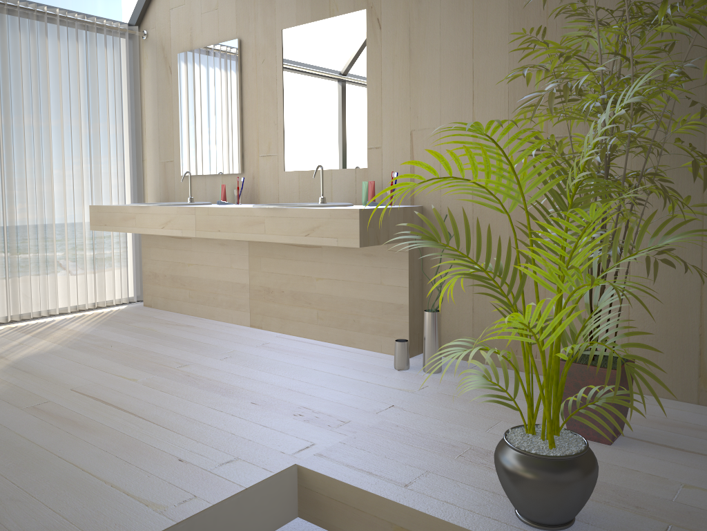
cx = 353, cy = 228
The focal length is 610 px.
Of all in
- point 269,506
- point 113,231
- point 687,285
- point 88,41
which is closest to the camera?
point 269,506

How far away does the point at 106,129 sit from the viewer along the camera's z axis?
4431 mm

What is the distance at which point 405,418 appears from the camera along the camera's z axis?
7.54 ft

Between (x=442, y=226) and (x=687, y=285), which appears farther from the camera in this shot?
(x=687, y=285)

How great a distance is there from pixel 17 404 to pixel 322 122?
2095mm

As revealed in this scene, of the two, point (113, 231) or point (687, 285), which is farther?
point (113, 231)

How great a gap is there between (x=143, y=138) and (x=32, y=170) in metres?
0.92

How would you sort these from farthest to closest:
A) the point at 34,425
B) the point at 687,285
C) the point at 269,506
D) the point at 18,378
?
the point at 18,378 > the point at 687,285 > the point at 34,425 > the point at 269,506

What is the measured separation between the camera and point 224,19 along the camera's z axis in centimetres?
407

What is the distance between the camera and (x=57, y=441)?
6.95ft

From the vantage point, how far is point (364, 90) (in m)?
3.38

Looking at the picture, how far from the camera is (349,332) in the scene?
132 inches

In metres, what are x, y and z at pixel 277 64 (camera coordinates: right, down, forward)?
(-0.47, -1.01, 3.78)

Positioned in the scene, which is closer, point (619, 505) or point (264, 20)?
point (619, 505)

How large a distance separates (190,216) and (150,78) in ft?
5.40

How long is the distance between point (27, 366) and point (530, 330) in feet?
8.70

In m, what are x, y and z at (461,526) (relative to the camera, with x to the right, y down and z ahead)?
(0.28, 0.76, 1.56)

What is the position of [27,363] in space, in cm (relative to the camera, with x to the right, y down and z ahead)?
(-165, 68, 310)

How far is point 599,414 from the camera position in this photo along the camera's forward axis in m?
2.04

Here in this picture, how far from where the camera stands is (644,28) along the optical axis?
6.97 ft

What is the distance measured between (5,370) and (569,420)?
8.48 ft

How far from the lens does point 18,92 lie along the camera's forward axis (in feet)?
13.0

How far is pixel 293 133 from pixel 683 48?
7.03 ft
